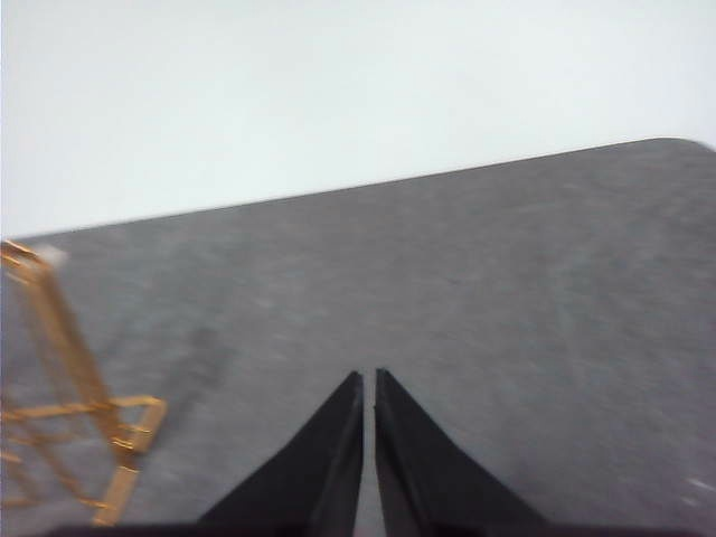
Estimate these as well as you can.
Camera-to-pixel (x=406, y=361) range? Roughly is fine. Spell it out.
Three hundred ninety-eight millimetres.
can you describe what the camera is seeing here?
it's a blurry close view of a dark grey speckled surface with a plain, bright white background behind it. a gold-coloured metal frame or rack is partly in view on the left, and the dark gripper fingers poke up from the bottom edge. most of the surface looks empty.
Estimate how far from the lens the desk at pixel (x=502, y=280) is. Roughly is fine. Spell it out.
Four hundred seventy-six millimetres.
From the camera's point of view, which is nearer: the point at pixel (x=77, y=379) or pixel (x=176, y=73)?
The point at pixel (x=77, y=379).
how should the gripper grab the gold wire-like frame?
close the fingers gently around one of its thin bars and lift slowly so it doesn't bend or tip.
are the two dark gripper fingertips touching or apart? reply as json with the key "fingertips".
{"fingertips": "apart"}
